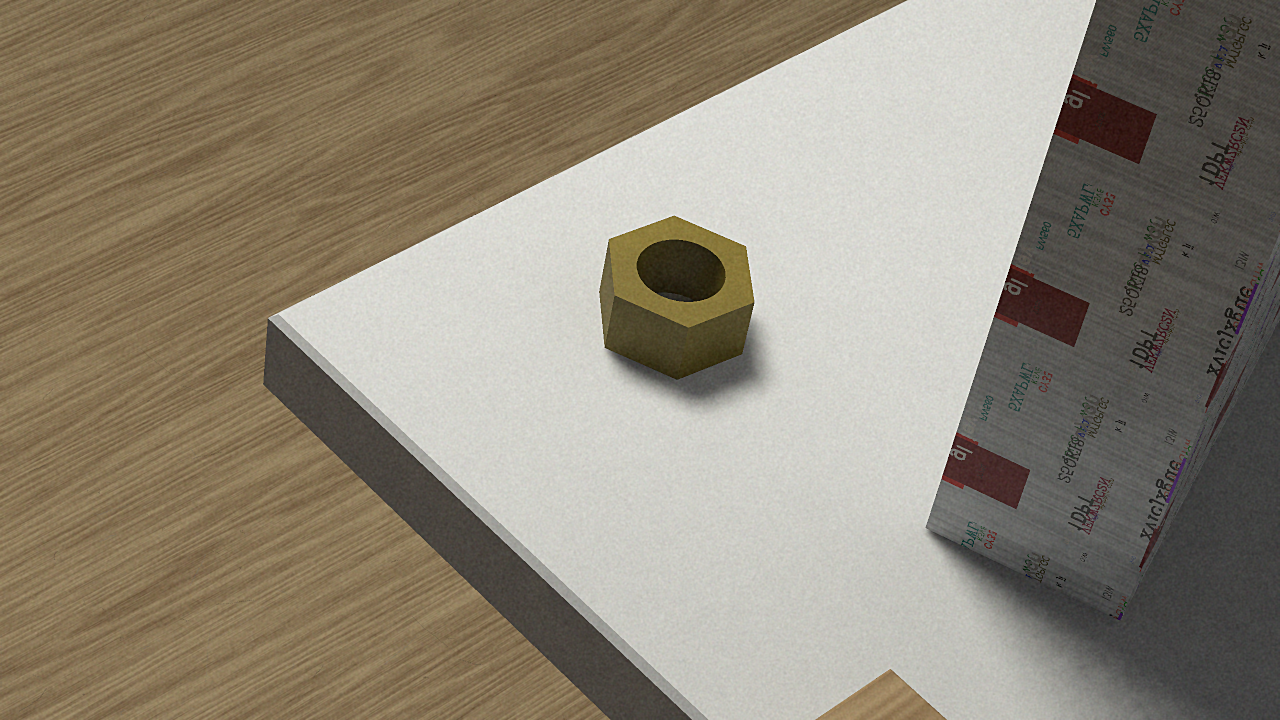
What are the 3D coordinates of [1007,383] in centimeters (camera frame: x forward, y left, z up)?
(69.7, -9.1, -0.6)

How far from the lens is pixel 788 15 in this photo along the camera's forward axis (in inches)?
78.86

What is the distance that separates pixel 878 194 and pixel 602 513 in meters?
0.16

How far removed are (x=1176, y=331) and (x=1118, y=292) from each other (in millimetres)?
16

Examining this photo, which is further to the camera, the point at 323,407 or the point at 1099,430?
the point at 323,407

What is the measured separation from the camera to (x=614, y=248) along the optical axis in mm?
771

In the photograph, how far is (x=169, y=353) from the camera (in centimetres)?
168.2

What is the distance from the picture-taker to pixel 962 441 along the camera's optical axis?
28.18 inches

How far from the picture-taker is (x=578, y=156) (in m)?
1.86

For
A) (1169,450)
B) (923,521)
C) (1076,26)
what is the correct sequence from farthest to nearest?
(1076,26), (923,521), (1169,450)

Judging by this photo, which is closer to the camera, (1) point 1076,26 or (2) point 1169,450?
(2) point 1169,450

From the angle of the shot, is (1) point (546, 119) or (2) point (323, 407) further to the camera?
(1) point (546, 119)

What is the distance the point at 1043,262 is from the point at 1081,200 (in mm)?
22

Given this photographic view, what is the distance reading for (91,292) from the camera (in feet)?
5.61

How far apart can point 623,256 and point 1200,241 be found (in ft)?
0.60

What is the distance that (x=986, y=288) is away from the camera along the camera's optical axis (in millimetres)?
812

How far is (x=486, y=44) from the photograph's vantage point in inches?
76.03

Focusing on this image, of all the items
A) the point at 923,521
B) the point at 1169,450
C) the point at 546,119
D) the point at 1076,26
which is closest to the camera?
the point at 1169,450

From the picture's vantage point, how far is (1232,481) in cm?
77.1

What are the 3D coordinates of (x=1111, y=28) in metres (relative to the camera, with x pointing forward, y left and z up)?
(0.620, -0.104, 0.073)

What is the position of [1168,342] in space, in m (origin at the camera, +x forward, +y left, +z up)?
(0.665, -0.125, 0.004)

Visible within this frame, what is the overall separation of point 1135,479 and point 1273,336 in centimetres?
13.9

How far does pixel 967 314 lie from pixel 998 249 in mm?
31
